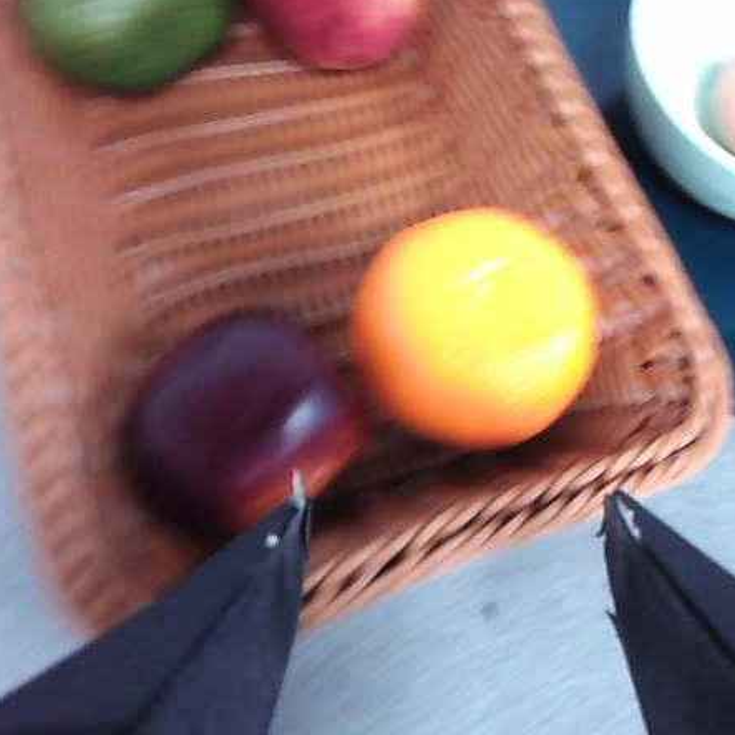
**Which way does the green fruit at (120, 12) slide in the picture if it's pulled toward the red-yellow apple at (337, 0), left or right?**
Right

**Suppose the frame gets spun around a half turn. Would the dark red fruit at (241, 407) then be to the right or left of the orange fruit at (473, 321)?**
Right

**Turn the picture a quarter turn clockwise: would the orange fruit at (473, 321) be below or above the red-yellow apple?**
Below

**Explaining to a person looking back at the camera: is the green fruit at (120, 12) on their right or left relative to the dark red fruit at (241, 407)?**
Right

